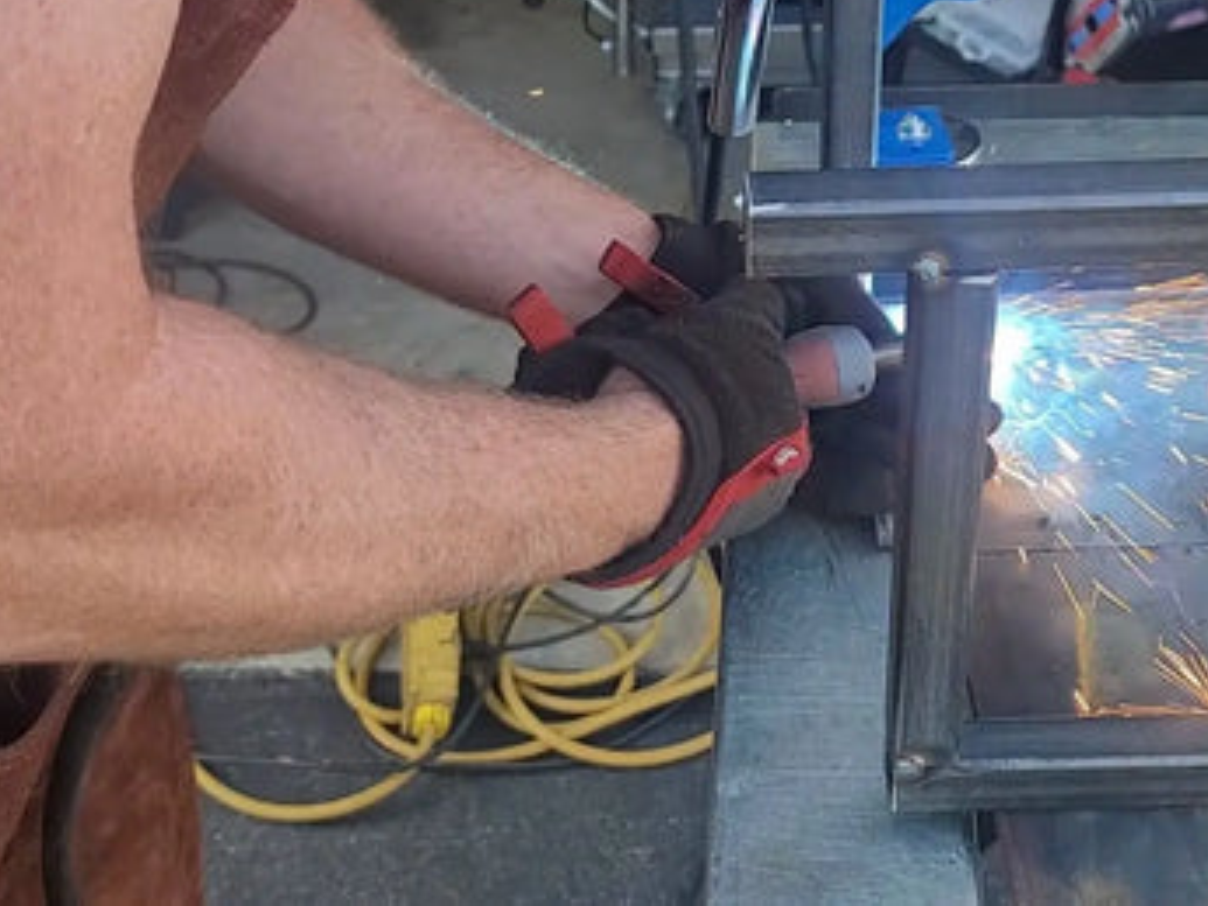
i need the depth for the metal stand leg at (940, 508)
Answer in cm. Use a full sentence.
From the lens, the metal stand leg at (940, 508) is about 113.8 centimeters away.
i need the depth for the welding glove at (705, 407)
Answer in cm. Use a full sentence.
From the lens, the welding glove at (705, 407) is about 119.9 centimeters away.
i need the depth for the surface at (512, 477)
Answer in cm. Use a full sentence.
From the lens, the surface at (512, 477) is about 114.4 centimeters away.
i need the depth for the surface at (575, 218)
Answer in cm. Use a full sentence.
From the lens, the surface at (575, 218) is about 139.4 centimeters away.
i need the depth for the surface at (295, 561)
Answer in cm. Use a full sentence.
From the lens, the surface at (295, 561) is about 106.2 centimeters away.
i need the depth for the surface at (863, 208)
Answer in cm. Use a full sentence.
From the lens, the surface at (863, 208) is about 106.2 centimeters away.
